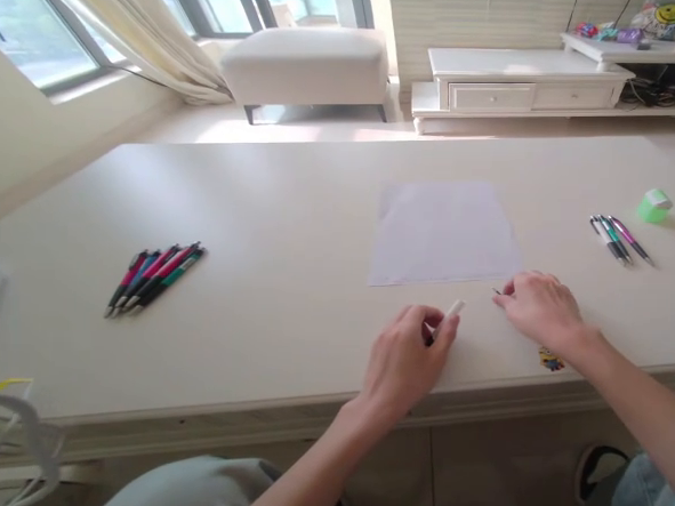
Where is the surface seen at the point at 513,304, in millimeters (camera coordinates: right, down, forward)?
(185, 77, 364)

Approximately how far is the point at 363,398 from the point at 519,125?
180.2 cm

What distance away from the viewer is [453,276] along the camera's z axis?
472 mm

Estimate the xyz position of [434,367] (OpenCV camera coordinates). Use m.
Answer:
(0.091, 0.143, 0.347)

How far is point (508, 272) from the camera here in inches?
18.12

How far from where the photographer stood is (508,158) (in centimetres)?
164.0

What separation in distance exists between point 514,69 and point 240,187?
55.98 inches

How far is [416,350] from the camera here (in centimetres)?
35.0

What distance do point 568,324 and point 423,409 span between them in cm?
34.1

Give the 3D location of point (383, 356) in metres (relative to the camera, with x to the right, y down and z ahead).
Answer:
(0.045, 0.126, 0.357)

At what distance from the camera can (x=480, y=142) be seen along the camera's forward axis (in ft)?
5.266

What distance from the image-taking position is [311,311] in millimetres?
1912

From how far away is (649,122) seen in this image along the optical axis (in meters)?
1.443

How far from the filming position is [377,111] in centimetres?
179.6

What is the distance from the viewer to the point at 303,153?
1.709 meters

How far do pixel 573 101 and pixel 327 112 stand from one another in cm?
121.5
